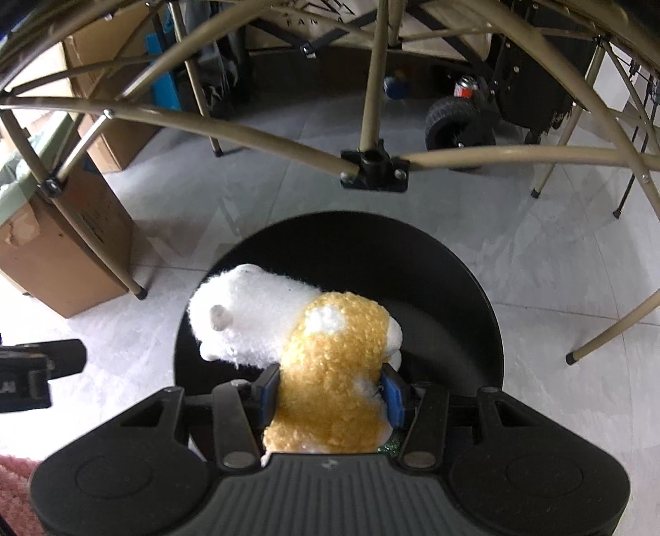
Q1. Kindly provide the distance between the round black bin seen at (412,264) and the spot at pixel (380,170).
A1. ~8.7 cm

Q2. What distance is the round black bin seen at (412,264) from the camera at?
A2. ~25.2 cm

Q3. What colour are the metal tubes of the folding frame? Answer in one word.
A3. Tan

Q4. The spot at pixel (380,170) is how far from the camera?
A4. ~20.0 cm

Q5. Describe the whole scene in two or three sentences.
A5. A black gripper holds a fuzzy yellow and white plush toy above a round black container, with a fluffy white plush toy beside it. The container is on a grey tiled floor beneath a frame of tan metal tubes with black joints. Cardboard boxes stand on the left, and a black wheel and other gear can be seen at the back.

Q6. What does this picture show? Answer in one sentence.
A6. A gripper is holding a soft toy over a round black container on a tiled floor, with a metal tube frame and cardboard boxes around it.

